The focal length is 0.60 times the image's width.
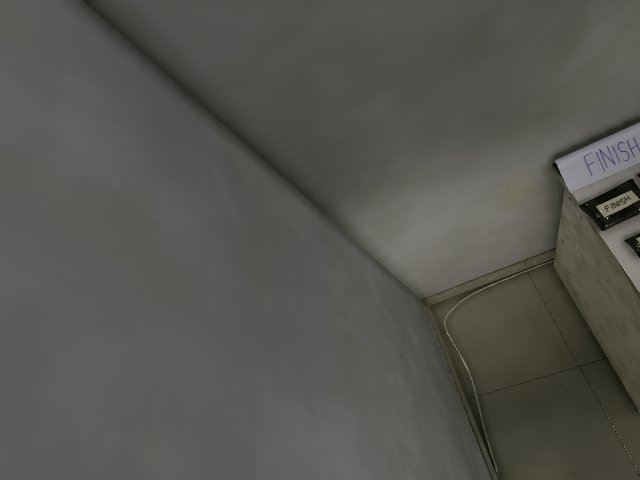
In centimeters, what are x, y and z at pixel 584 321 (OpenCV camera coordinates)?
(94.3, 29.1, 139.5)

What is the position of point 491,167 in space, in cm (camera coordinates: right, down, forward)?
(37.4, -15.8, 85.3)

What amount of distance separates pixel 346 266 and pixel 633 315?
66.8 cm

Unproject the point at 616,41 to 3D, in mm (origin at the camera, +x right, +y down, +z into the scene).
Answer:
(470, -315, 620)

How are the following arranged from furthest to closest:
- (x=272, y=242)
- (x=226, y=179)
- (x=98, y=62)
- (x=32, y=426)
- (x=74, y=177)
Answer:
(x=272, y=242) → (x=226, y=179) → (x=98, y=62) → (x=74, y=177) → (x=32, y=426)

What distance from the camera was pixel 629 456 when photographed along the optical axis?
122.4 cm

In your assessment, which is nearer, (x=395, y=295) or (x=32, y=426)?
(x=32, y=426)

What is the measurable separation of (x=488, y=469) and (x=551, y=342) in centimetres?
49.6

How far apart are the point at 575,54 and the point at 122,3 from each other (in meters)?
0.652

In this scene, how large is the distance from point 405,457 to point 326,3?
693 mm

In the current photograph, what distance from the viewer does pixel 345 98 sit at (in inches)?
23.18

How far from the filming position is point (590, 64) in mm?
651

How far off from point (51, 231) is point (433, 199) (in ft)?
2.606

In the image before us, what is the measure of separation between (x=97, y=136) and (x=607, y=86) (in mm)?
828

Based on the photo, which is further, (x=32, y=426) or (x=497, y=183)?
(x=497, y=183)

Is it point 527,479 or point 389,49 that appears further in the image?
point 527,479

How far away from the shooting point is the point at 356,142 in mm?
679

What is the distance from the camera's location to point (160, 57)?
467 mm

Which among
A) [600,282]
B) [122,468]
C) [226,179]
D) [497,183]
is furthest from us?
[600,282]

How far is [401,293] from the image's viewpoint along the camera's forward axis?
125.8cm

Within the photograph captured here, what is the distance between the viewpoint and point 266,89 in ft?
1.776

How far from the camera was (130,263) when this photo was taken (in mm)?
307

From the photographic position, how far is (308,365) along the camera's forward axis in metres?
0.496
